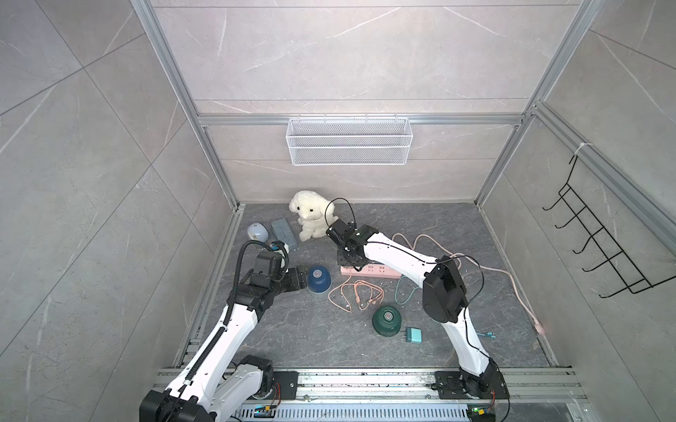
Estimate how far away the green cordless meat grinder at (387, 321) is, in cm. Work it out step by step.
Physical size ≈ 9.1 cm
Edges: (387, 305), (387, 337)
Size in the image = 337 - 305 = 32 px
Focal length ≈ 260 px
Depth = focal length × physical size / size in the image = 260 × 9.1 / 32 = 73.9 cm
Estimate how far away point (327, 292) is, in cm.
88.4
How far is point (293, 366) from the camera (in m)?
0.790
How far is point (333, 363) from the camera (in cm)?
79.4
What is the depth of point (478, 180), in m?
1.177
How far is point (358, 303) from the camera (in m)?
0.900
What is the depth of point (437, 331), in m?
0.857
